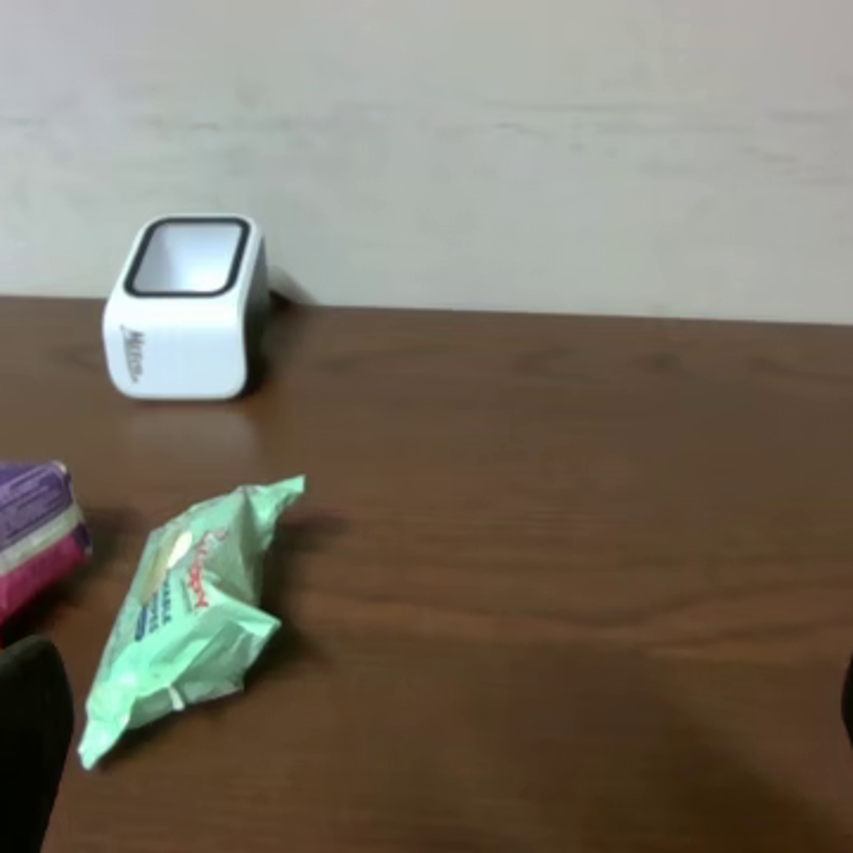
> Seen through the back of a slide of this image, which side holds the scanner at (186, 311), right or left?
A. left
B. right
B.
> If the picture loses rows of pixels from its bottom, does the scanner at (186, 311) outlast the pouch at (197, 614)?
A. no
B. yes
B.
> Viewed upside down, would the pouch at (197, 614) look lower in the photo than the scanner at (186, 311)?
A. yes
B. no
B.
